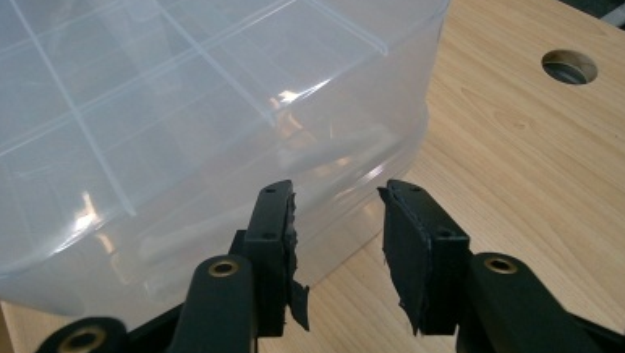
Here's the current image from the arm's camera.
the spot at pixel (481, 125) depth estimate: 31 centimetres
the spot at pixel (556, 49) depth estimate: 36 centimetres
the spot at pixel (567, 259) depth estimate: 25 centimetres
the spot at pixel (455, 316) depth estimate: 8 centimetres
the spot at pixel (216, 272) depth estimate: 7 centimetres
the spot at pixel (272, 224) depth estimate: 8 centimetres
